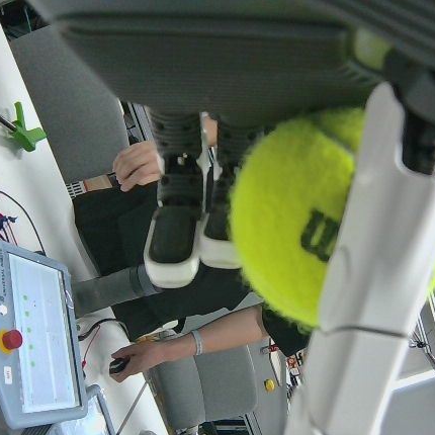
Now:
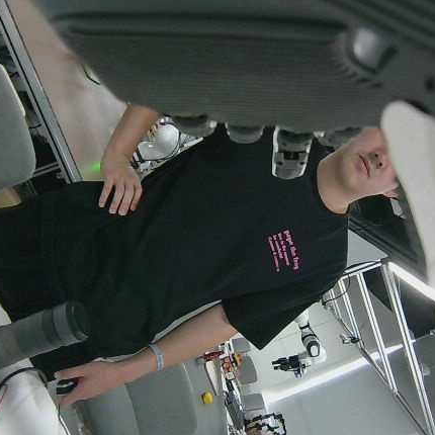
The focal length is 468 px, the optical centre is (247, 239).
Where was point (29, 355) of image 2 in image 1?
[119, 301]
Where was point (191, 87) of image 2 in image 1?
on the gripper
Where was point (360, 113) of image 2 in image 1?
on the gripper
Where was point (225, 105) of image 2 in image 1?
on the gripper
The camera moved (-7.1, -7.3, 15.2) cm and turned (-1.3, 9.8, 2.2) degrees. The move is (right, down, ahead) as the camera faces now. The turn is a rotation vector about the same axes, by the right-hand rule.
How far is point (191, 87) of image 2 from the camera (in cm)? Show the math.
Match in image 1: it moves with the camera, so can't triangulate
Depth by eye ≈ 8.7 cm
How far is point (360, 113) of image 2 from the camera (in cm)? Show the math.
Match in image 1: it moves with the camera, so can't triangulate
Depth by eye ≈ 8.6 cm
